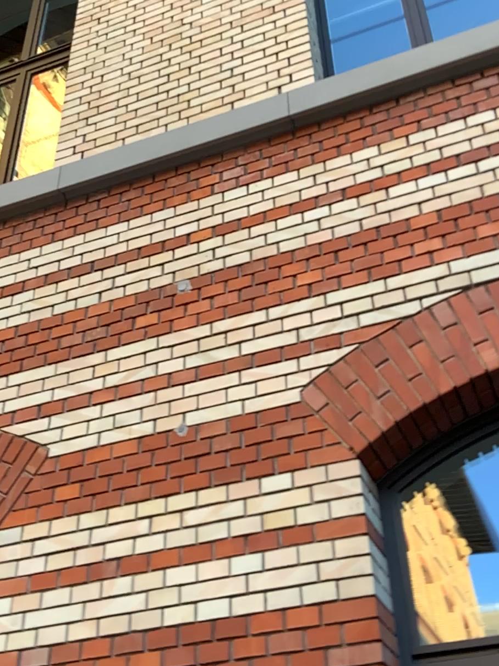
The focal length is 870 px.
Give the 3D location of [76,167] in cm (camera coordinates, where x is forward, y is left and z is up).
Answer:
(472, 94, 91)

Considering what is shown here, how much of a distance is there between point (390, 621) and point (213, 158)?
244 centimetres

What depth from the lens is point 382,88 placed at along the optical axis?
4191mm

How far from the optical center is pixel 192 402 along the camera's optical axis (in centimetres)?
361

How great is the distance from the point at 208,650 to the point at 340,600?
0.48 m

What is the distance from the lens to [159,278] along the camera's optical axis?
4080mm

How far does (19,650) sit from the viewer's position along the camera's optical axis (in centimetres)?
326

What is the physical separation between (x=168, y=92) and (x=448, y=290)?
2214 mm

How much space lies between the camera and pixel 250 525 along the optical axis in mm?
3208

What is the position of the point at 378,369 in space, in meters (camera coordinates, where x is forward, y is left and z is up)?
(3.39, -0.50, -0.14)

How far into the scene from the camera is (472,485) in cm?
407

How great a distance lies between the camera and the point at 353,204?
12.8 feet

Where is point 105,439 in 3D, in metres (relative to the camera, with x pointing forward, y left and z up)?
(3.66, 0.60, -0.44)

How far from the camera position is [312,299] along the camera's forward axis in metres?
3.67

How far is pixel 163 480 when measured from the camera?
3.44 m

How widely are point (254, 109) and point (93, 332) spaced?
140 cm

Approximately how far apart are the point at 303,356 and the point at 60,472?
1118mm
